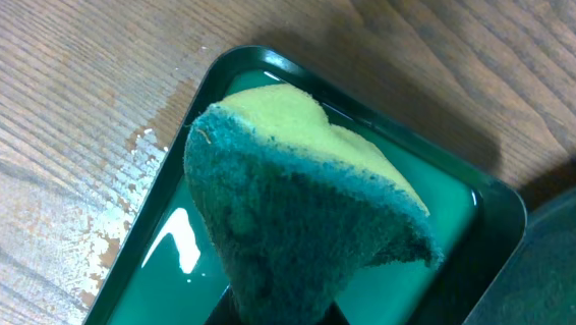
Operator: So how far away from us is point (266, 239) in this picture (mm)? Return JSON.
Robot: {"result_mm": 64}
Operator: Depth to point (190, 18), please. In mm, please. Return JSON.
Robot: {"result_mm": 193}
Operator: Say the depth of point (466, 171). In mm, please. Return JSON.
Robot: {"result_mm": 197}
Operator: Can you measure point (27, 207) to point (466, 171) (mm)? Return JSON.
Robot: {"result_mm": 274}
